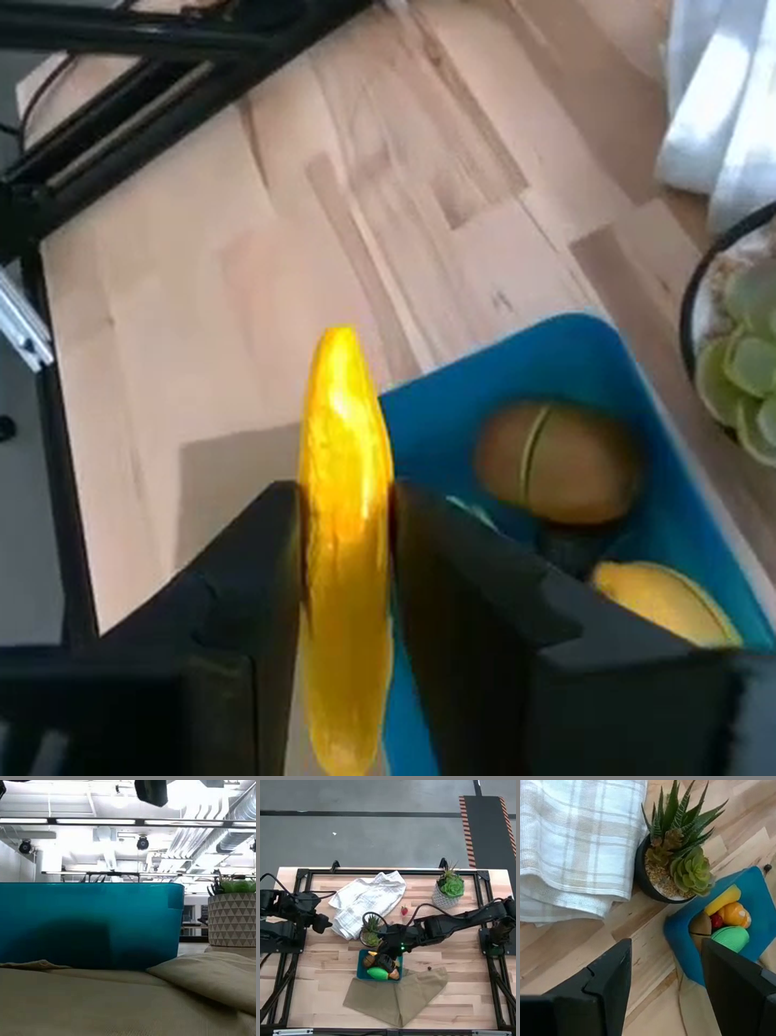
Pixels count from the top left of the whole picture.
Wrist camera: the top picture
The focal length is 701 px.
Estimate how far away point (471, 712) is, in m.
0.072
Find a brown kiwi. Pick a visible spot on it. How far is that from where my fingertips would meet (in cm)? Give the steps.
Where the fingertips would meet: pixel (356, 509), depth ~ 10.9 cm
Brown kiwi: pixel (559, 458), depth ~ 25.5 cm
Forward = object depth - fingertip depth = 25.5 - 10.9 = 14.6 cm
Right of the fingertips ~ 8.8 cm
Down from the fingertips ~ 0.6 cm
Distance = sqrt(forward**2 + right**2 + down**2) = sqrt(14.6**2 + 8.8**2 + 0.6**2) = 17.1 cm
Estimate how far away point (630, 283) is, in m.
0.316
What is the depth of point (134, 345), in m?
0.456
